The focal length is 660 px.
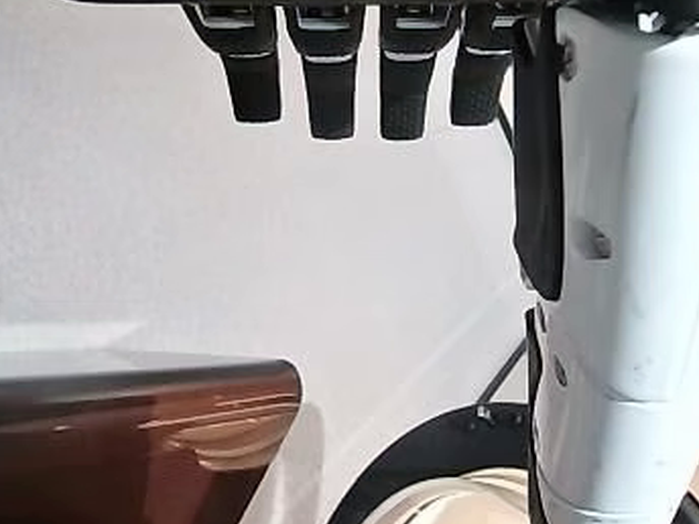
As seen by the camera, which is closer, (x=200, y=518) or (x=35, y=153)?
(x=200, y=518)

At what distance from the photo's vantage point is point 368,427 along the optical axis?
113.1 centimetres

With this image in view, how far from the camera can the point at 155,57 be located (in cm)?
97.5

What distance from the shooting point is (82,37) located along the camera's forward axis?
893 mm

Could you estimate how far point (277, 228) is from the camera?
107.7 centimetres

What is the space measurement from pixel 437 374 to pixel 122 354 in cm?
64.9

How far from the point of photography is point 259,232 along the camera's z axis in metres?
1.048

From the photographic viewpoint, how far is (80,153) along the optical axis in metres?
0.861

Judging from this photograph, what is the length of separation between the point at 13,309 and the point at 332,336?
498 millimetres

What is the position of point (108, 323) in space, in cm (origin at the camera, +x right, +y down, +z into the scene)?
(-30.3, 7.5, 84.8)

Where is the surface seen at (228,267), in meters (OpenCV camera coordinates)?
(-0.182, 0.005, 0.994)

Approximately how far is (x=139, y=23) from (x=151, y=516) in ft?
2.394

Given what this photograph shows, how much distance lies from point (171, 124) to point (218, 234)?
0.180 metres

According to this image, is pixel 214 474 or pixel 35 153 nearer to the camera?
pixel 214 474

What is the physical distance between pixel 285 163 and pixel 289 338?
0.301 m

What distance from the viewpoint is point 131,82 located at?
936 mm

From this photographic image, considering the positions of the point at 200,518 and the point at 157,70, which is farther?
the point at 157,70

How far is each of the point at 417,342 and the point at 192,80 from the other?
0.643 meters

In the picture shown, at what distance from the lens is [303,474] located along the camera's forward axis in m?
1.010

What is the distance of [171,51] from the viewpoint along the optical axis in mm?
998

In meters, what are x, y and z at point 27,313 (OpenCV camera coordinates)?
(-0.373, 0.057, 0.784)
